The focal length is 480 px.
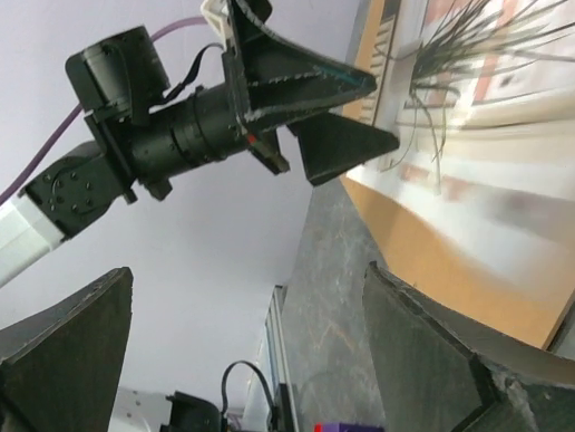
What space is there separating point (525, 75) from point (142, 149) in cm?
26.2

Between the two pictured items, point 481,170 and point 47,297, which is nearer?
point 481,170

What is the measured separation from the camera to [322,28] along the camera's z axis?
2.158 feet

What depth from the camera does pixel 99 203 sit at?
37.7 cm

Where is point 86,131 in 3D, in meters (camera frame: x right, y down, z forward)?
(-0.289, -0.122, 0.673)

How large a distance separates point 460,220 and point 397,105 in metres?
0.15

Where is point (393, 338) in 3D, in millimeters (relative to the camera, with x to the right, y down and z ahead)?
(25, 29, 117)

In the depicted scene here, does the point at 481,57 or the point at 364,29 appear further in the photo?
the point at 364,29

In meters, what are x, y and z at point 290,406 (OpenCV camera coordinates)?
(0.003, 0.226, 0.569)

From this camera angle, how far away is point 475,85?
0.911 ft

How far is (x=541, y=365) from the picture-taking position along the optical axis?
0.08 metres

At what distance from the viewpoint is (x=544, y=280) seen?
0.20m

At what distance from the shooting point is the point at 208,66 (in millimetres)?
661

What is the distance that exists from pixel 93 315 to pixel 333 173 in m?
0.31

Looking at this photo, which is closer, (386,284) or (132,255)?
(386,284)

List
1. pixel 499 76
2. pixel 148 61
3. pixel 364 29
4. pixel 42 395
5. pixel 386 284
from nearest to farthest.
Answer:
1. pixel 42 395
2. pixel 386 284
3. pixel 499 76
4. pixel 148 61
5. pixel 364 29

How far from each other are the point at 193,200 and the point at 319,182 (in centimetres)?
36.7

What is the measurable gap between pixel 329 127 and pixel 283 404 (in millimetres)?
347

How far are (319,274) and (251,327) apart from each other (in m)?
0.34

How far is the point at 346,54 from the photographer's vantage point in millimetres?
667

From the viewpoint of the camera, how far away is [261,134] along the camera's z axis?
0.32 metres

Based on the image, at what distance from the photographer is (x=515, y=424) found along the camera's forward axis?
0.07m

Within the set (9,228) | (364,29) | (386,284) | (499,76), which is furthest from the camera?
(364,29)
